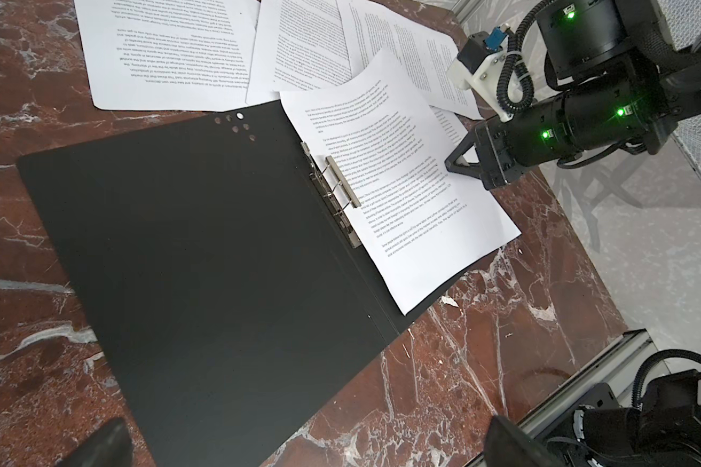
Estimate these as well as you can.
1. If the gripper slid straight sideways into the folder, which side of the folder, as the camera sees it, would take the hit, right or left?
right
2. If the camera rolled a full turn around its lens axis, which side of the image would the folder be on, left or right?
left
